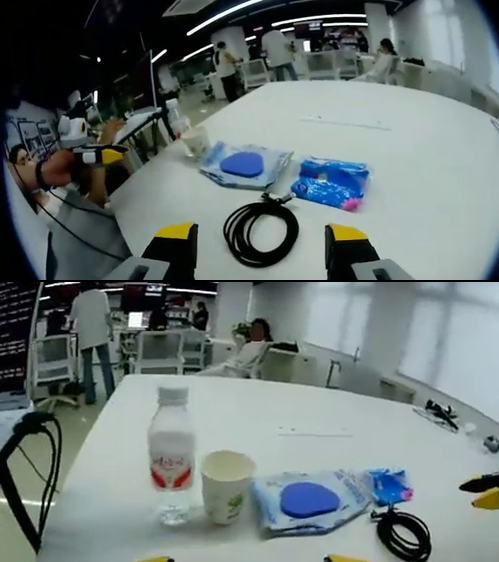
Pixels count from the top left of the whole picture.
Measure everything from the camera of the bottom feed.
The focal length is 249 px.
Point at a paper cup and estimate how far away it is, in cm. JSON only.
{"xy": [227, 487], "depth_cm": 28.1}
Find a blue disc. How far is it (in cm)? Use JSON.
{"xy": [311, 499], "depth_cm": 38.4}
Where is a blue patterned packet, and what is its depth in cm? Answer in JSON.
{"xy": [389, 487], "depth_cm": 46.8}
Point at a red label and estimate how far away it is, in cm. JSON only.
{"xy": [172, 455], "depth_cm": 25.4}
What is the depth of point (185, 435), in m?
0.261
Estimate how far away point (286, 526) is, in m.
0.325
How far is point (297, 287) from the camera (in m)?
4.414
